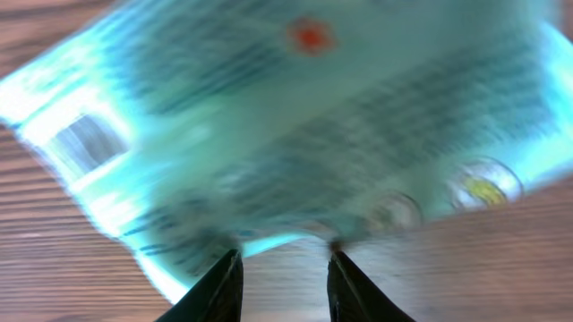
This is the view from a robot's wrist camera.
If I'm facing the camera, should I look to my left or right of the teal packet at pixel (247, 124) to find the black barcode? Answer: Right.
Pulling the black barcode toward the side edge of the photo it's closest to: right or left? Answer: Left.
